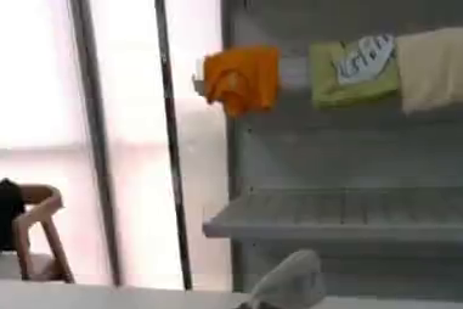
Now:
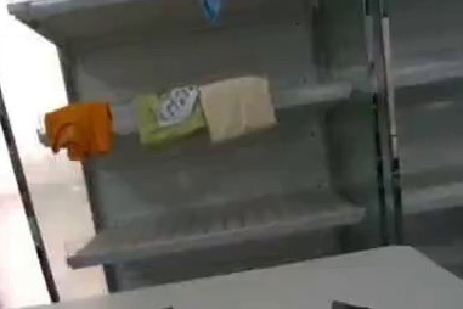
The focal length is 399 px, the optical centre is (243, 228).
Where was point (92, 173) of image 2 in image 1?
[237, 133]
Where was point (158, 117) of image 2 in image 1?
[339, 72]
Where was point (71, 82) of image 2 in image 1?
[229, 27]
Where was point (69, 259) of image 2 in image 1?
[205, 226]
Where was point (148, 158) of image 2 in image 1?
[300, 124]
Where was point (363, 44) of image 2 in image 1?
out of view
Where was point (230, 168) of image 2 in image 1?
[395, 147]
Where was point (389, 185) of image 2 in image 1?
out of view
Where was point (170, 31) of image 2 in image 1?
out of view
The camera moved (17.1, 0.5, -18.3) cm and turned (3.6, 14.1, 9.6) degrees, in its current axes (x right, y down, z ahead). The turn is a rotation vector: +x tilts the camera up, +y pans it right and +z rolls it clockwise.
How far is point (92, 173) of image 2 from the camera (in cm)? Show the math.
Same point in image 1: (237, 133)
Lens distortion: small
Without the rotation = (237, 133) rotated by (-3.6, -14.1, -9.6) degrees = (123, 167)
Disparity in x = 123 − 92 = 31 px
Pixels from centre = 123 − 243 = -120 px
Depth = (focal length × move right − pixels from centre × move ahead) ÷ disparity = (399 × 17.1 − (-120) × (-18.3)) ÷ 31 = (6822.9 − 2196) ÷ 31 = 4626.9 ÷ 31 = 149.3 cm
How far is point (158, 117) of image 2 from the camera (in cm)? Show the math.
Same point in image 1: (339, 72)
Lens distortion: small
Without the rotation = (339, 72) rotated by (-3.6, -14.1, -9.6) degrees = (214, 98)
Disparity in x = 214 − 158 = 56 px
Pixels from centre = 214 − 243 = -29 px
Depth = (focal length × move right − pixels from centre × move ahead) ÷ disparity = (399 × 17.1 − (-29) × (-18.3)) ÷ 56 = (6822.9 − 530.7) ÷ 56 = 6292.2 ÷ 56 = 112.4 cm
